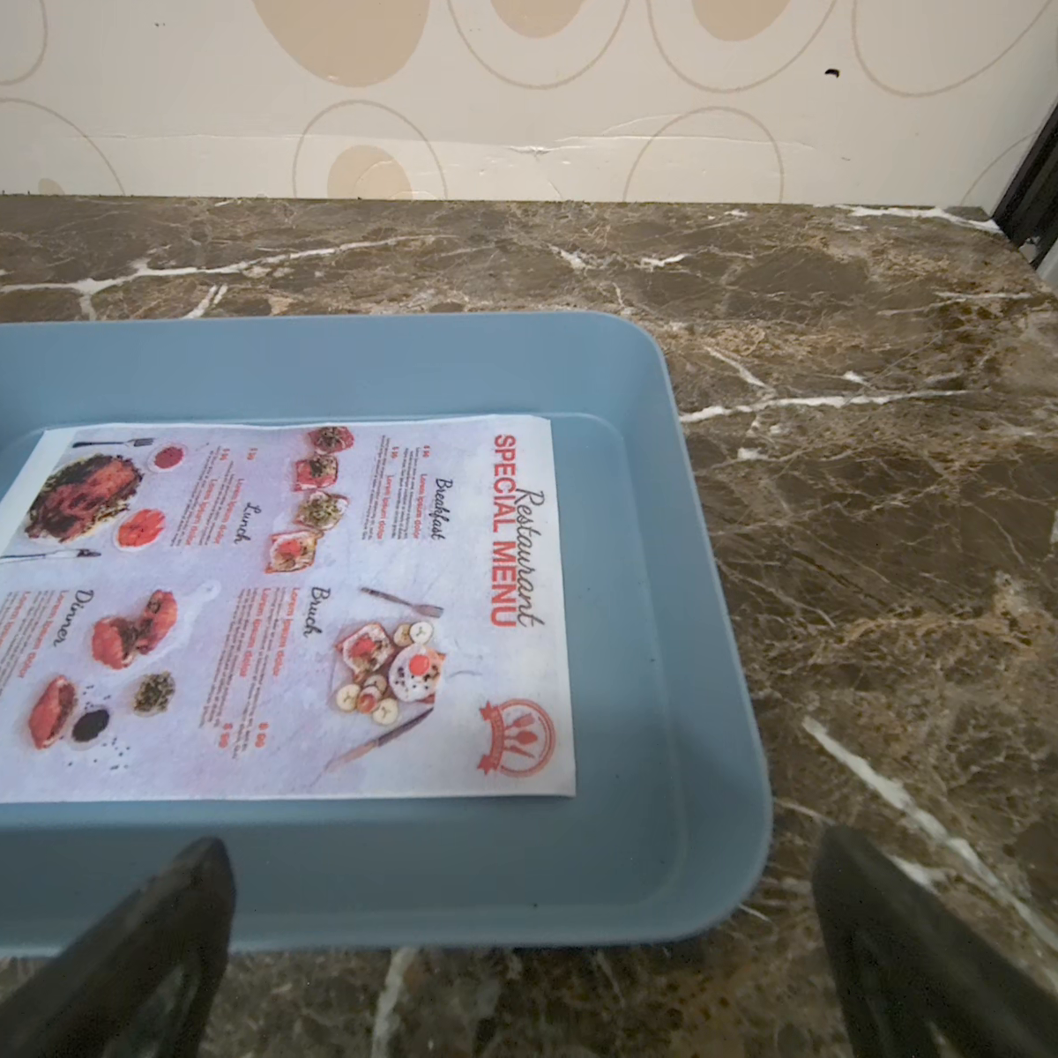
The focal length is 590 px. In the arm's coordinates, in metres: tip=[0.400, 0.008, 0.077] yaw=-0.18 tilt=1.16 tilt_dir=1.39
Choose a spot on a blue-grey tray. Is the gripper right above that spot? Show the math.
Blue-grey tray: pixel (321, 366)
Going straight down, the gripper lands at: (527, 924)
Gap right in the picture ~ -0.081 m
Gap up in the picture ~ 0.170 m
Picture right, in the arm's axes = (cos(yaw), sin(yaw)) = (cos(-0.18), sin(-0.18)) = (0.984, -0.179)
Picture up, in the arm's axes = (-sin(yaw), cos(yaw)) = (0.179, 0.984)
Move = gap right * picture right + gap up * picture up = -0.081 * (0.984, -0.179) + 0.170 * (0.179, 0.984) = (-0.049, 0.182) m
Target = tip + move = (0.400, 0.008) + (-0.049, 0.182) = (0.351, 0.190) m
Distance to move = sqrt((-0.049)**2 + 0.182**2) = 0.188 m
Lined up (within 0.02 m)? 0.188 >= 0.02, so no
